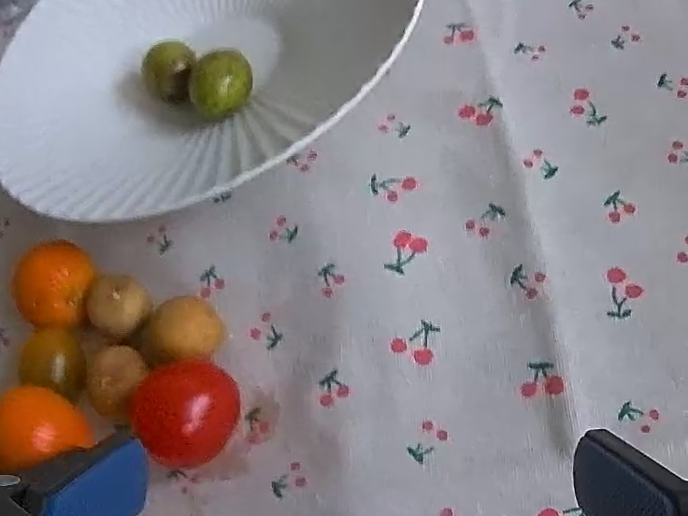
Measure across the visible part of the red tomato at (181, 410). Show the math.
Actual size ≈ 3.4 cm
Edges: (139, 385), (228, 438)
Apparent size = √((228 - 139)² + (438 - 385)²) = 104 px
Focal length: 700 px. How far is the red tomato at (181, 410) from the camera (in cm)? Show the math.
Distance from the camera = focal length × actual size / apparent size = 700 × 3.4 / 104 = 22.9 cm
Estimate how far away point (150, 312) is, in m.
0.26
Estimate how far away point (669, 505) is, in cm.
9.1
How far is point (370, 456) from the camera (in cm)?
21.7
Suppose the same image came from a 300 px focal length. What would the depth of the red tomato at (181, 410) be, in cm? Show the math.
Distance from the camera = focal length × actual size / apparent size = 300 × 3.4 / 104 = 9.8 cm
